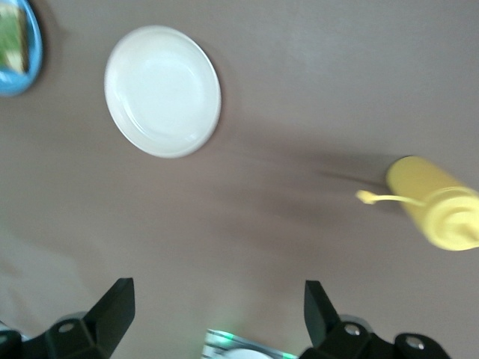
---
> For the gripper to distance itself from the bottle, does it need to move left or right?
left
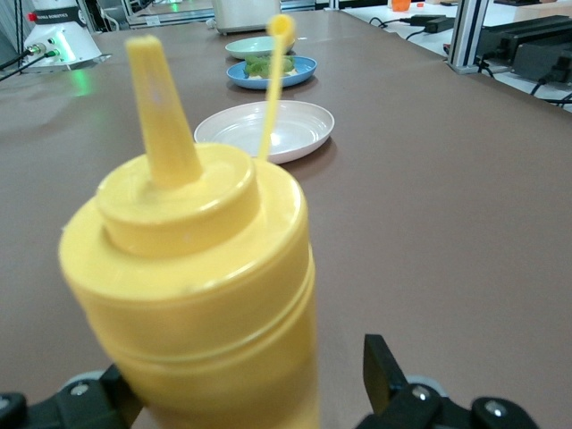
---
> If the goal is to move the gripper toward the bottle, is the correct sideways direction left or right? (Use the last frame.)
left
